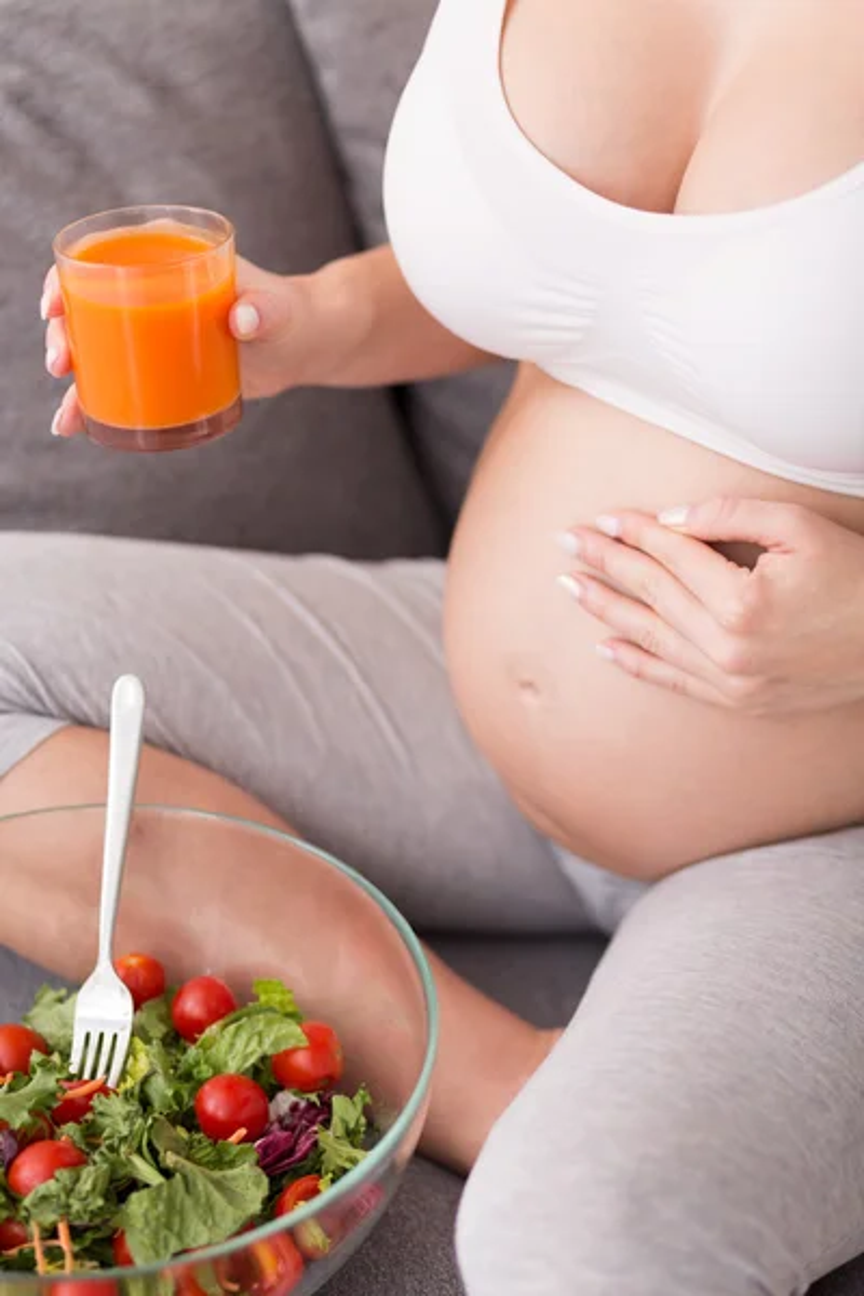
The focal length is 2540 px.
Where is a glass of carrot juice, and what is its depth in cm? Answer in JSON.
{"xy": [152, 325], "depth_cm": 102.3}
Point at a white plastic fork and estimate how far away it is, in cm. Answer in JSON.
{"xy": [102, 983], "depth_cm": 100.6}
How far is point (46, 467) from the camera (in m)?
1.27
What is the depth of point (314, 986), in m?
1.06
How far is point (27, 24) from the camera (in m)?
1.25
